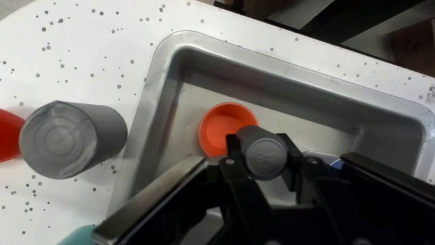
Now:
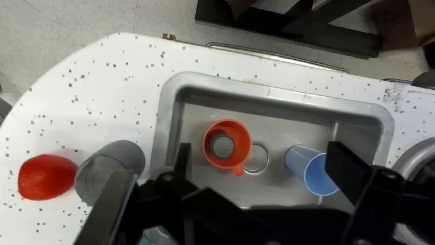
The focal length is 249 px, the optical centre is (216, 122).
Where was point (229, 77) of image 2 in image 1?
[239, 46]
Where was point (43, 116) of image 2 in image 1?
[4, 62]
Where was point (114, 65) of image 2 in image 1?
[101, 13]
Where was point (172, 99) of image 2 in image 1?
[167, 61]
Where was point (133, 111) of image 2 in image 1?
[116, 71]
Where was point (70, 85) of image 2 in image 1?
[43, 29]
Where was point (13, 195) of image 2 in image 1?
out of view
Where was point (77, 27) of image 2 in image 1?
hidden
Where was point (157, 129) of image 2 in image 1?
[143, 98]
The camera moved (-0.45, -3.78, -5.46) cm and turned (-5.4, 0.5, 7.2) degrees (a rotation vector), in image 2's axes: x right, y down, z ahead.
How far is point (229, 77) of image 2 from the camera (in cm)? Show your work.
Same point in image 1: (239, 46)
Lens distortion: small
With the camera's turn undone = (239, 46) rotated by (5.4, -0.5, -7.2) degrees = (226, 17)
Parallax in y = 17 - 77 = -60 px
Pixels from centre = 17 - 122 = -105 px
Depth = (focal length * move down - pixels from centre * move ahead) / parallax = (249 * (-3.78) - (-105) * (-5.46)) / (-60) = (-941.22 - 573.3) / (-60) = -1514.52 / (-60) = 25.2 cm
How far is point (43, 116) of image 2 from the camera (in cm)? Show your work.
Same point in image 1: (4, 62)
Lens distortion: small
With the camera's turn undone = (4, 62) rotated by (5.4, -0.5, -7.2) degrees = (-12, 64)
Parallax in x = -12 - 43 = -55 px
Pixels from centre = -12 - 216 = -228 px
Depth = (focal length * move right - pixels from centre * move ahead) / parallax = (249 * (-0.45) - (-228) * (-5.46)) / (-55) = (-112.05 - 1244.88) / (-55) = -1356.93 / (-55) = 24.7 cm
